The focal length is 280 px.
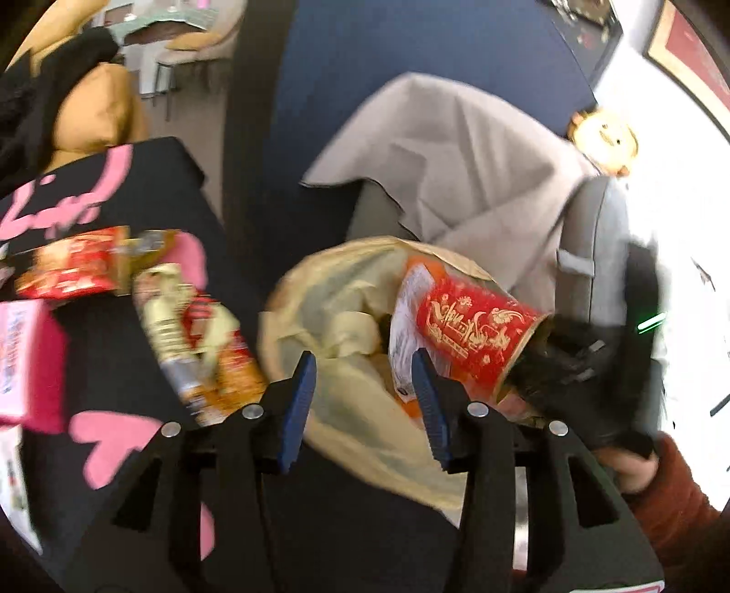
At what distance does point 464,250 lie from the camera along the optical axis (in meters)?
0.269

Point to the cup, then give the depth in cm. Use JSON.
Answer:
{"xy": [474, 329], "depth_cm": 16.2}

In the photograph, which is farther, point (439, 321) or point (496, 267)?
point (496, 267)

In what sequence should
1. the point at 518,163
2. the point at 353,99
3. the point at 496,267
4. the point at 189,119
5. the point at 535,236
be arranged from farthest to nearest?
1. the point at 189,119
2. the point at 353,99
3. the point at 496,267
4. the point at 535,236
5. the point at 518,163

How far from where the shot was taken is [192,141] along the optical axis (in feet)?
3.918

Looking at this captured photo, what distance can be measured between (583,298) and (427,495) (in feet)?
0.796

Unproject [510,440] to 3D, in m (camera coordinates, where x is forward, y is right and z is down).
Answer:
(0.061, 0.040, 0.041)

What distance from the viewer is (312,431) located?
0.132 meters

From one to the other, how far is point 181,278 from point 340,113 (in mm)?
295

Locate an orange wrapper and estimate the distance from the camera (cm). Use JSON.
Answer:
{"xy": [408, 292], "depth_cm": 20.6}

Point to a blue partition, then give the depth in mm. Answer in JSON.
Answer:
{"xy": [388, 69], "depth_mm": 286}

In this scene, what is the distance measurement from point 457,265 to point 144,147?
41.9 cm

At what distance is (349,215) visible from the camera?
49.2 cm

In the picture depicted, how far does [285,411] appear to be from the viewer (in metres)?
0.079

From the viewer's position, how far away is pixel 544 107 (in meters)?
0.478

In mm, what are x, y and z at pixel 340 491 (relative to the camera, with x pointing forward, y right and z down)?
(131, -13, 115)

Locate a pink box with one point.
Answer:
(27, 361)

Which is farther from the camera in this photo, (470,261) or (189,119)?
(189,119)

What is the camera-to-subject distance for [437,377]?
96 millimetres

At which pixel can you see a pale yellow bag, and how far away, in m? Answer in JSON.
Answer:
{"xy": [337, 319], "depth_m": 0.188}

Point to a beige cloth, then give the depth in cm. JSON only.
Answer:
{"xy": [456, 174], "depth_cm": 27.2}

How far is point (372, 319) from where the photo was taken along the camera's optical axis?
205 millimetres

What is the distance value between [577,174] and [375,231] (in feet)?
1.017
